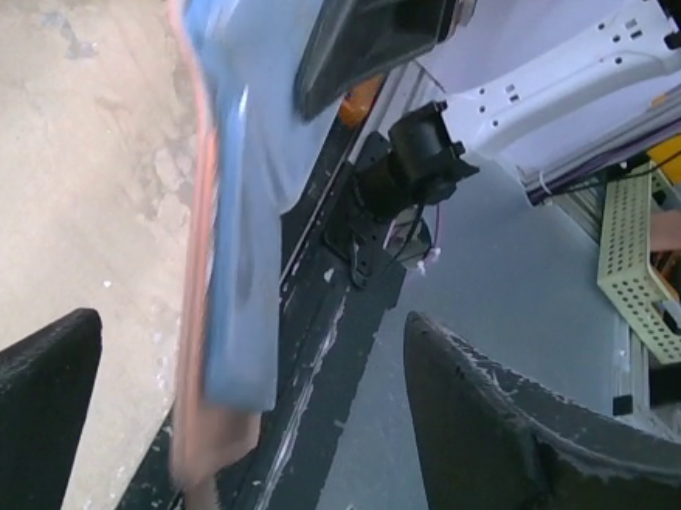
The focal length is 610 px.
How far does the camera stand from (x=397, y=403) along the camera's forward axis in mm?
616

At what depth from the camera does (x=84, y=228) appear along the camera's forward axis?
1.554 ft

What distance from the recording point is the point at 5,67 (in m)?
0.477

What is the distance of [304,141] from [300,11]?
0.037 metres

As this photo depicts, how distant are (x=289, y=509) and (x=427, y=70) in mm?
647

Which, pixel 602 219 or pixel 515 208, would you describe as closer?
pixel 515 208

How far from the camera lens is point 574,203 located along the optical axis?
105.0 cm

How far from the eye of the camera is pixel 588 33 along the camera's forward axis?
51.2cm

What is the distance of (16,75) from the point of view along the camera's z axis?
0.481m

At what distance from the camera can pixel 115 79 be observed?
545 millimetres

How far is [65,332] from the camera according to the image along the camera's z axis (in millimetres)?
119

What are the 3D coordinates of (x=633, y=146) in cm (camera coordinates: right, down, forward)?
(40.1, -15.0, 85.4)

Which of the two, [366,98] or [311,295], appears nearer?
[311,295]

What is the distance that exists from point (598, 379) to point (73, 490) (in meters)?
0.723

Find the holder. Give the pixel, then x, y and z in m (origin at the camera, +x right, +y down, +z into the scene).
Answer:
[248, 155], at (-0.019, -0.020, 0.122)

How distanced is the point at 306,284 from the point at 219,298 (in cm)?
47.8

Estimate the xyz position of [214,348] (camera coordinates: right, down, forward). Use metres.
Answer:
(-0.026, 0.019, 0.123)

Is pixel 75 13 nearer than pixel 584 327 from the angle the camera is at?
Yes
